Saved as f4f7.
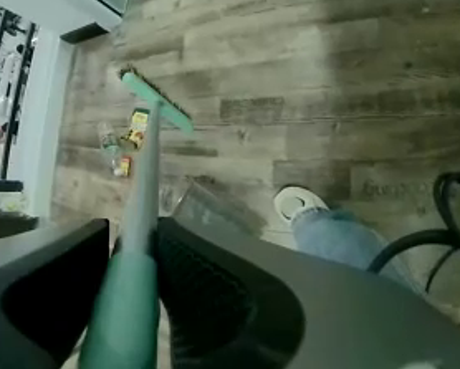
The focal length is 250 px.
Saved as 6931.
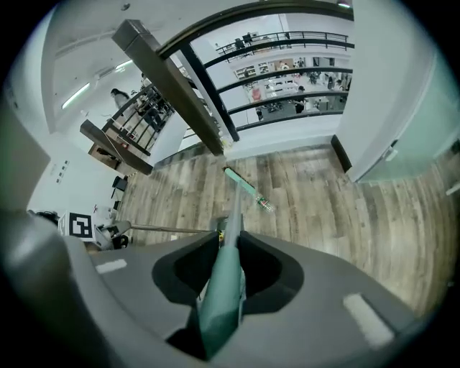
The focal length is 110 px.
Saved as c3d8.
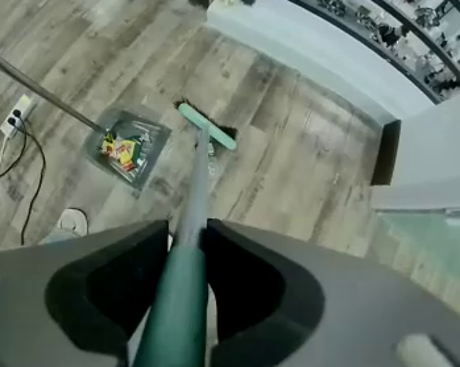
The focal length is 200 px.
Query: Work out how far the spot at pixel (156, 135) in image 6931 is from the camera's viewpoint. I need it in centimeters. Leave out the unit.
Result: 227.3
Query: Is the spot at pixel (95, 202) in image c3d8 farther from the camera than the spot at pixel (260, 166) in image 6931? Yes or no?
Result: no
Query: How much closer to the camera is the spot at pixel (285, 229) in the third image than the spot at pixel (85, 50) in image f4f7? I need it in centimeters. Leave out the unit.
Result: 27.3
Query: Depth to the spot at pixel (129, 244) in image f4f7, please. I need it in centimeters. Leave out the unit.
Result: 10.2
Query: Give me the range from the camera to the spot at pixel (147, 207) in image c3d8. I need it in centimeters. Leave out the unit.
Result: 69.5
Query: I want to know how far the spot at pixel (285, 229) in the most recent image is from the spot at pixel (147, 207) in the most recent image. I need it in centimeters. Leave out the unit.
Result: 51.7
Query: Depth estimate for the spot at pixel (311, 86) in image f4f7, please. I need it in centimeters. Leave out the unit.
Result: 76.0
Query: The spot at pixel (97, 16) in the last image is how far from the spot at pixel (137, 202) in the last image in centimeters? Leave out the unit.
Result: 98.5
